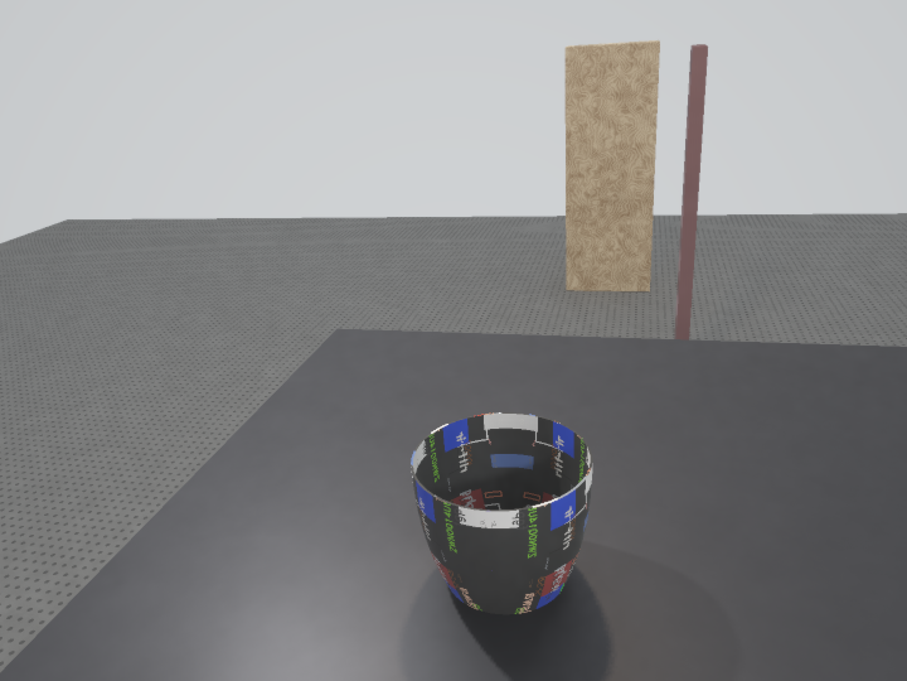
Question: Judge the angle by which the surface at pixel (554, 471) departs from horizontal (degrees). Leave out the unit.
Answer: 83

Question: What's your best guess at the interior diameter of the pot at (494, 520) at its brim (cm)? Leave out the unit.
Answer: 16.1

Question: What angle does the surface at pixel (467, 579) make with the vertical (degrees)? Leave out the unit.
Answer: 13

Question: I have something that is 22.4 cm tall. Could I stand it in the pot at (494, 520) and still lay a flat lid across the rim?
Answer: nope

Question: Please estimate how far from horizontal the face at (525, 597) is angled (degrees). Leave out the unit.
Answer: 73

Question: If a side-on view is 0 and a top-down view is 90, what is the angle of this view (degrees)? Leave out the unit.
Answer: 23

